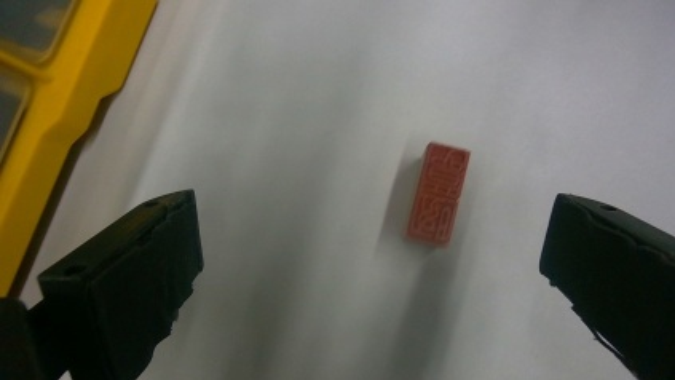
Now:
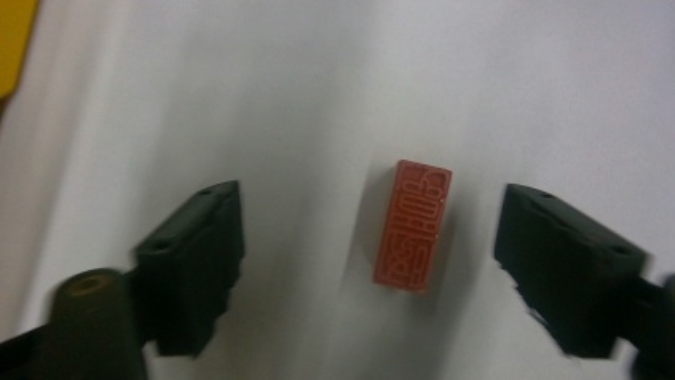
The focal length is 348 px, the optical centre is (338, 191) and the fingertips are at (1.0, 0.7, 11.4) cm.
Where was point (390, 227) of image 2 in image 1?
[420, 192]
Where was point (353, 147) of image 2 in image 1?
[391, 134]
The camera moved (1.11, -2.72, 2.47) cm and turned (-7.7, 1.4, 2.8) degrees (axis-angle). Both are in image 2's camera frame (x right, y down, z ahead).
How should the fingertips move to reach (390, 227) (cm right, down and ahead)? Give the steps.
In image 1: (420, 192)
Lens distortion: small
Corrected for the turn = (420, 192) rotated by (7.7, -1.4, -2.8) degrees = (411, 141)
Disparity in y = 141 - 227 = -86 px
Pixels from centre = 141 - 191 = -50 px
Depth = (focal length × move down - pixels from centre × move ahead) / disparity = (348 × (-2.72) - (-50) × 2.47) / (-86) = (-946.56 - (-123.5)) / (-86) = -823.06 / (-86) = 9.6 cm
Right of the camera = (x - centre x) × depth / focal length = (390 - 338) × 9.6 / 348 = 1.4 cm
Down from the camera = (y - centre y) × depth / focal length = (227 - 191) × 9.6 / 348 = 1.0 cm
From the fingertips = (right, down, depth) - fingertips = (1.4, 1.0, 9.6) - (1.0, 0.7, 11.4) = (0.4, 0.3, -1.8) cm
Would the fingertips close on that exact spot? yes
